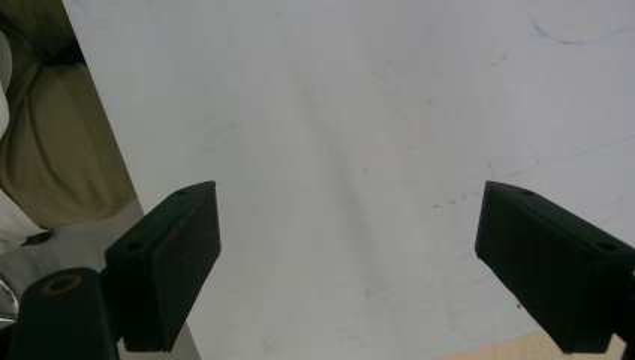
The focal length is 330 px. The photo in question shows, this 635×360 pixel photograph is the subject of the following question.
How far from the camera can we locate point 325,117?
226 mm

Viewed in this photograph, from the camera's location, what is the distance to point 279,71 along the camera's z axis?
0.732ft

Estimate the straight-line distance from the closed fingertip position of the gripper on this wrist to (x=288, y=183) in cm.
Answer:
12.3

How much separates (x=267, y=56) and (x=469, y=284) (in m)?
0.218

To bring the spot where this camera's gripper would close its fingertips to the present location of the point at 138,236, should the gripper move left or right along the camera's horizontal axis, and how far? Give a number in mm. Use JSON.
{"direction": "left", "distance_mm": 47}

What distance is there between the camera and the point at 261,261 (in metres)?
0.239

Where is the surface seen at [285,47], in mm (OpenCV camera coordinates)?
(-22, -90, 221)

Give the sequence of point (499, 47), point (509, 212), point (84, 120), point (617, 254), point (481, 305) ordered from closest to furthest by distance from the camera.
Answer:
point (617, 254)
point (509, 212)
point (499, 47)
point (481, 305)
point (84, 120)

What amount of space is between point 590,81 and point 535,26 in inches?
2.14

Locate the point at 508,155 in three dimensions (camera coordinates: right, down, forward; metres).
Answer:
(0.134, -0.017, 0.227)

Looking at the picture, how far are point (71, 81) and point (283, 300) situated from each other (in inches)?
12.91

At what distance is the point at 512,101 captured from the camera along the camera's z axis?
0.731ft

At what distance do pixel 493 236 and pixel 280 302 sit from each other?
0.186 metres

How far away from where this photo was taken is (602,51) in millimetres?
218

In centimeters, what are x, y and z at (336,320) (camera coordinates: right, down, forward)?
(1.4, 10.6, 24.4)

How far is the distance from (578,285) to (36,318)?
0.323 feet

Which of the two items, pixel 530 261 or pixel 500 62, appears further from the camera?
pixel 500 62

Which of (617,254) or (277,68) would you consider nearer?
(617,254)

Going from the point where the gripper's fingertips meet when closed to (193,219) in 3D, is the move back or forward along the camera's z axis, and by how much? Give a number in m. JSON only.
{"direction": "back", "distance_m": 0.030}

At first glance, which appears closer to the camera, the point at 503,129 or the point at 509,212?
the point at 509,212

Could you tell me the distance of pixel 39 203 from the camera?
0.329 meters

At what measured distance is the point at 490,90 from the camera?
0.222 meters

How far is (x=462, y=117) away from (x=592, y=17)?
0.106 meters

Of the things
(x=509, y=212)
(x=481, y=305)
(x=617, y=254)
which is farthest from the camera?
(x=481, y=305)

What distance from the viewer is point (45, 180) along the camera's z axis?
1.067ft

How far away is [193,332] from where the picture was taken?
24.7 cm

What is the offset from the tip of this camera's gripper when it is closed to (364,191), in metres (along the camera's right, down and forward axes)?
(0.025, 0.002, 0.119)
